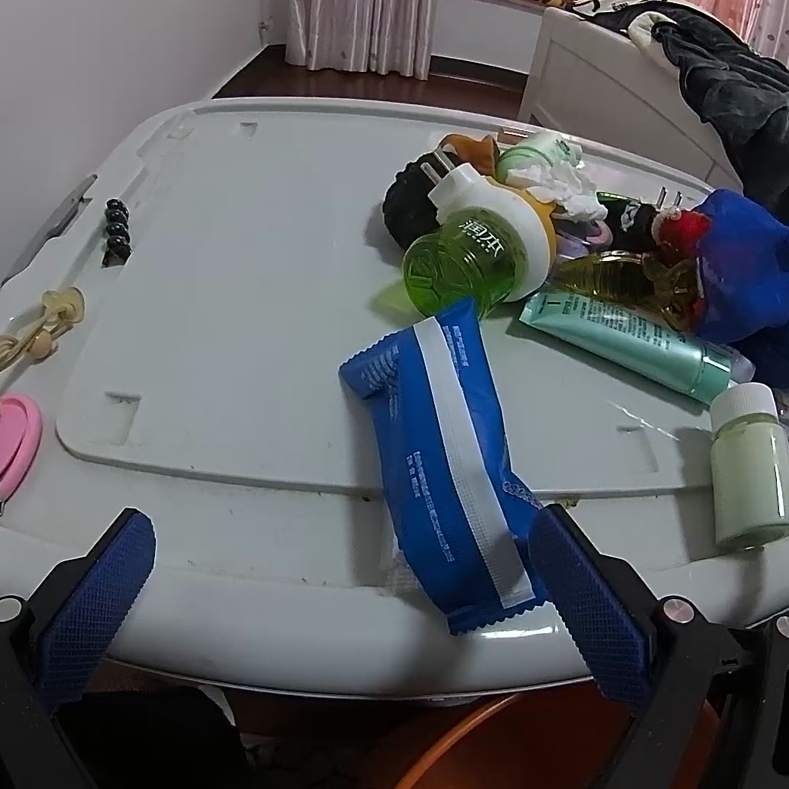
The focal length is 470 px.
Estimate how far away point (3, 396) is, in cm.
16.9
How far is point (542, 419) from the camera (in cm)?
18.6
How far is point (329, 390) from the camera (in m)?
0.188
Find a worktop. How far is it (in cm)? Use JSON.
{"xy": [228, 318], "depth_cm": 21.0}
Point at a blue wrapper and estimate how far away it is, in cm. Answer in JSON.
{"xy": [439, 462], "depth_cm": 13.3}
